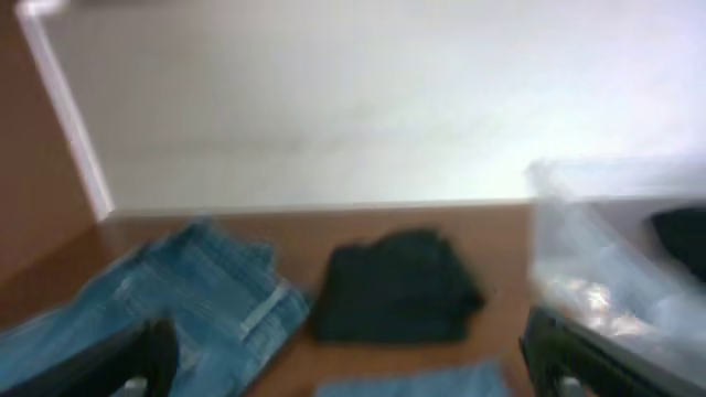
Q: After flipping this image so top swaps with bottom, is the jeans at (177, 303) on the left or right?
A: left
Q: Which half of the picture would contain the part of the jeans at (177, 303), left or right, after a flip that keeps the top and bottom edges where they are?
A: right
